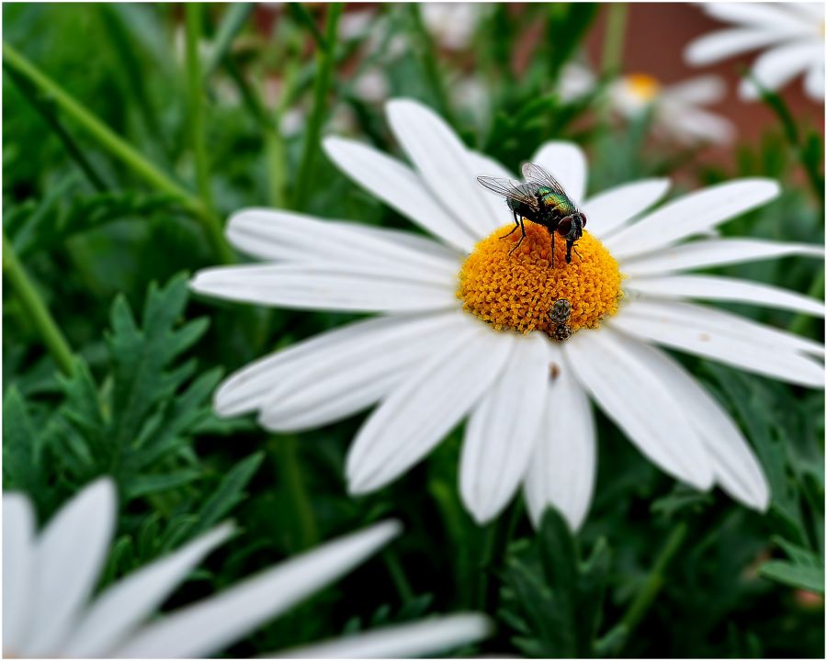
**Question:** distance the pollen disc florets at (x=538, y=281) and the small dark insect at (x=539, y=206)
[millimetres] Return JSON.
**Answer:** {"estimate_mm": 7}

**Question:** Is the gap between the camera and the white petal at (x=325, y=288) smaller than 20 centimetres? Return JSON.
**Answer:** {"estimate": true}

